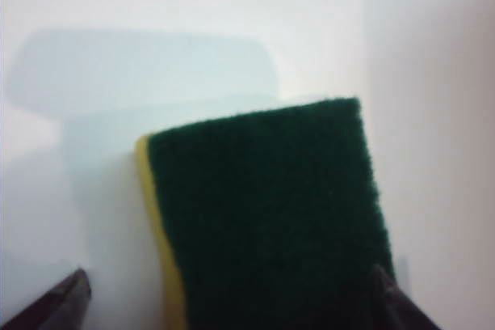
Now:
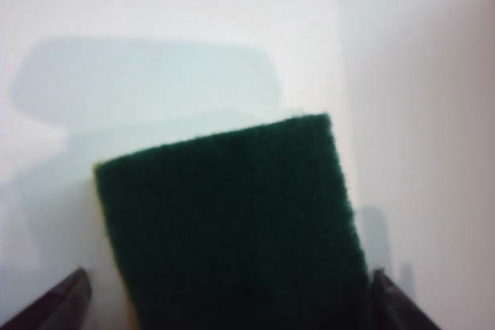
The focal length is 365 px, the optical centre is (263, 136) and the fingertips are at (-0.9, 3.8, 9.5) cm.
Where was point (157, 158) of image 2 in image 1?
[202, 132]
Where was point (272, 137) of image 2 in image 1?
[305, 118]
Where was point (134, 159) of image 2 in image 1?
[181, 132]
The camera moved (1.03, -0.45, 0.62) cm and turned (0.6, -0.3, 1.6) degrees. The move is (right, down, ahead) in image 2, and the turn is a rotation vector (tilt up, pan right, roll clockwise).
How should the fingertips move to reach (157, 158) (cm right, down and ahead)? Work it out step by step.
Same point in image 1: (202, 132)
Lens distortion: small
Without the rotation = (202, 132) rotated by (-0.6, 0.3, -1.6) degrees = (204, 138)
Shift in x = 204 - 157 = 47 px
Pixels from centre = 204 - 263 = -59 px
Depth = (focal length * move right - pixels from centre * move ahead) / shift = (365 * 1.03 - (-59) * 0.62) / 47 = (375.95 - (-36.58)) / 47 = 412.53 / 47 = 8.8 cm
Right of the camera = (x - centre x) * depth / focal length = (157 - 263) * 8.8 / 365 = -2.6 cm
Down from the camera = (y - centre y) * depth / focal length = (158 - 136) * 8.8 / 365 = 0.5 cm
From the fingertips = (right, down, depth) - fingertips = (-2.6, 0.5, 8.8) - (-0.9, 3.8, 9.5) = (-1.7, -3.3, -0.7) cm
If I closed now, would that point be between the fingertips? no
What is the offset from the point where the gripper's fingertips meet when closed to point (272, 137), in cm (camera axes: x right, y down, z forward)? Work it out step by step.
Same point in image 1: (305, 118)
Lens distortion: small
Without the rotation = (305, 118) rotated by (-0.6, 0.3, -1.6) degrees = (306, 121)
Shift in x = 306 - 272 = 34 px
Pixels from centre = 306 - 263 = 43 px
Depth = (focal length * move right - pixels from centre * move ahead) / shift = (365 * 1.03 - 43 * 0.62) / 34 = (375.95 - 26.66) / 34 = 349.29 / 34 = 10.3 cm
Right of the camera = (x - centre x) * depth / focal length = (272 - 263) * 10.3 / 365 = 0.3 cm
Down from the camera = (y - centre y) * depth / focal length = (137 - 136) * 10.3 / 365 = 0.0 cm
From the fingertips = (right, down, depth) - fingertips = (0.3, 0.0, 10.3) - (-0.9, 3.8, 9.5) = (1.2, -3.8, 0.8) cm
If I closed now, would that point be between the fingertips? no
